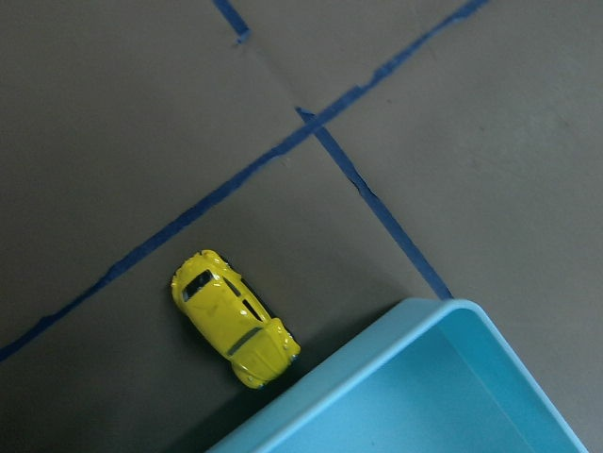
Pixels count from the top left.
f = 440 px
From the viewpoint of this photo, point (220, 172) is 338 mm away.
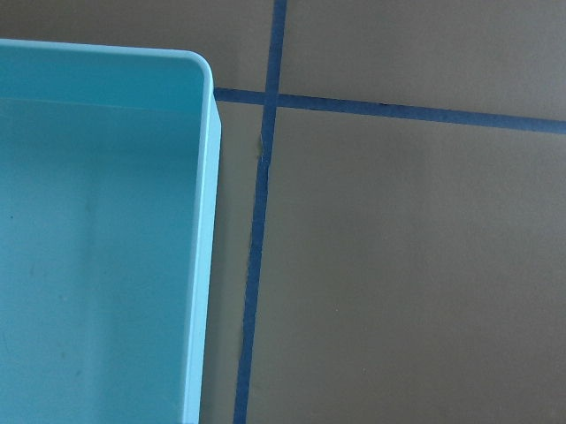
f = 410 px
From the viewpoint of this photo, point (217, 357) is 323 mm away.
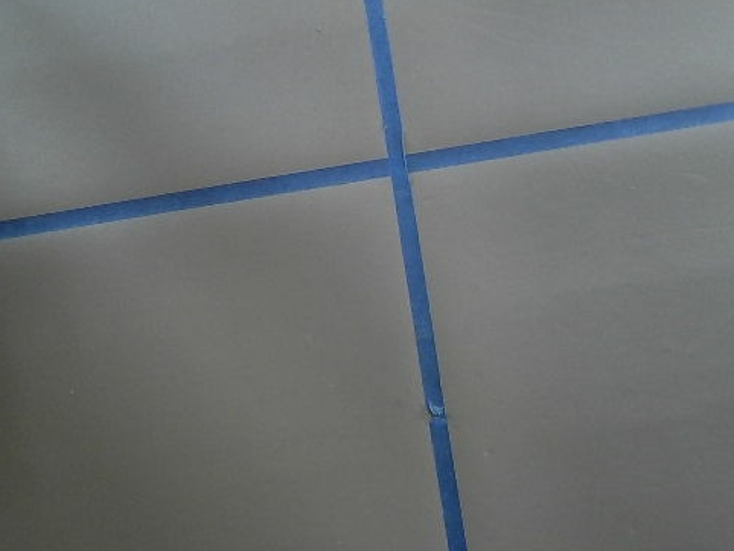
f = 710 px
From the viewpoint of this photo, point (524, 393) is 376 mm away.
